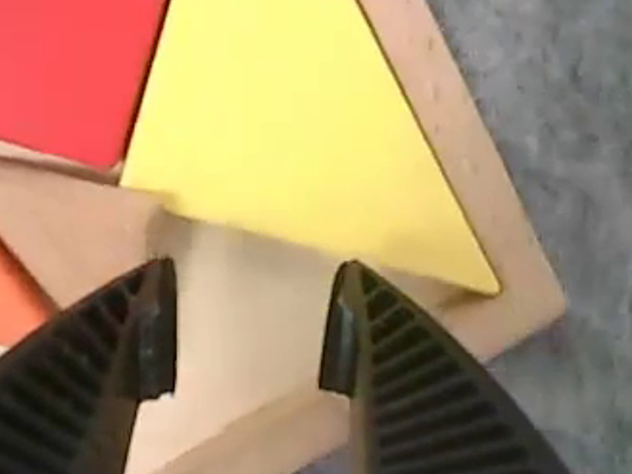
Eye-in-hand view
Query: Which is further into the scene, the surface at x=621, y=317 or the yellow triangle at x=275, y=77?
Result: The farther one is the surface at x=621, y=317.
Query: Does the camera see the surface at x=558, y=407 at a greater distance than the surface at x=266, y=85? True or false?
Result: true
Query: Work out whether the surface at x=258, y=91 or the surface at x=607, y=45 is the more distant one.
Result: I'd go with the surface at x=607, y=45.
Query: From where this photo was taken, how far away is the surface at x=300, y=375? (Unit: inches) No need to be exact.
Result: The surface at x=300, y=375 sits about 6 inches away.
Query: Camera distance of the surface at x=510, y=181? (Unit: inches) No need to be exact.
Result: The depth is 6 inches.
